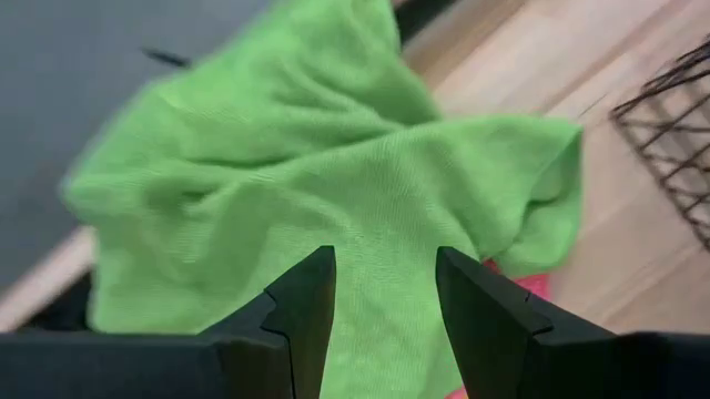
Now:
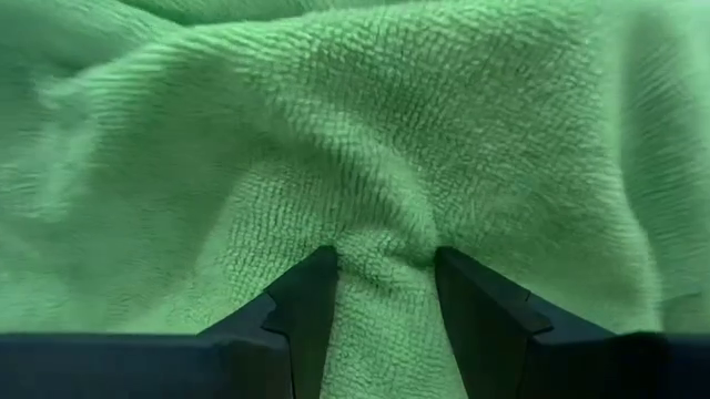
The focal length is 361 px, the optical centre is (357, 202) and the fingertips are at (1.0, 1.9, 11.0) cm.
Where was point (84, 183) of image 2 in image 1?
[206, 245]
